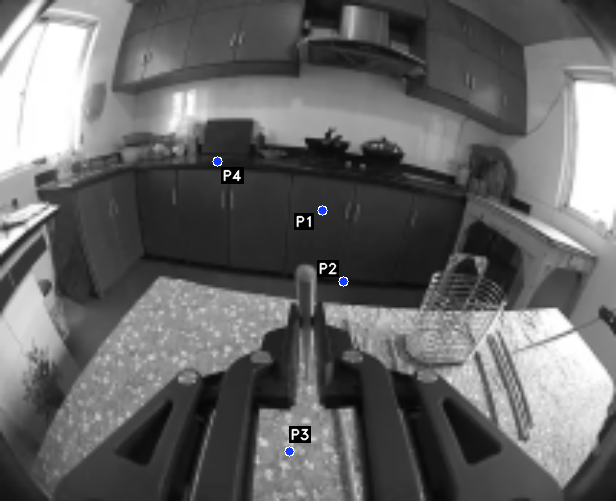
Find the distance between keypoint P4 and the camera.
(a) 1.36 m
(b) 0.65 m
(a)
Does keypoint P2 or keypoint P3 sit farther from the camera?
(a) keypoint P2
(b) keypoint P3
(a)
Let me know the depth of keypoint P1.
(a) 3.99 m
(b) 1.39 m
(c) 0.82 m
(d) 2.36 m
(b)
